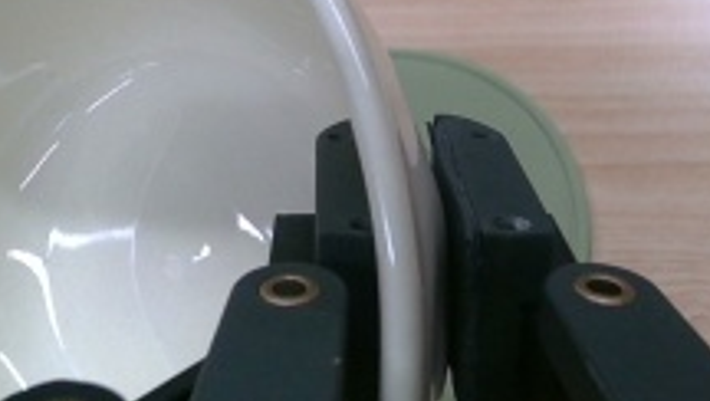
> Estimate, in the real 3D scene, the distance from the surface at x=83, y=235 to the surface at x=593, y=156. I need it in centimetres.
15.3 cm.
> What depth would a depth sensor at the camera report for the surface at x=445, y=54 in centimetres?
26.1 cm.
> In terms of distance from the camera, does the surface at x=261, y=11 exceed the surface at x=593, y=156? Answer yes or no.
No.
